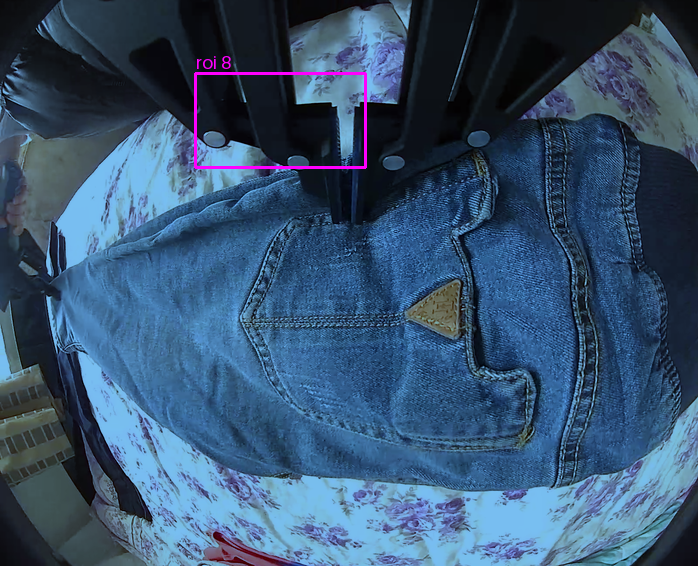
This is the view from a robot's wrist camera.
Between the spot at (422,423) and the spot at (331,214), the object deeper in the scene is the spot at (331,214).
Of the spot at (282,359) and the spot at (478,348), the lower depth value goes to the spot at (478,348).
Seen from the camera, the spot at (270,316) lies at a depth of 12.3 cm.
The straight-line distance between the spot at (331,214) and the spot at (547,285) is 9.1 cm.
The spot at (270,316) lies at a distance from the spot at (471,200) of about 10.2 cm.
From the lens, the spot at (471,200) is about 9.4 cm away.
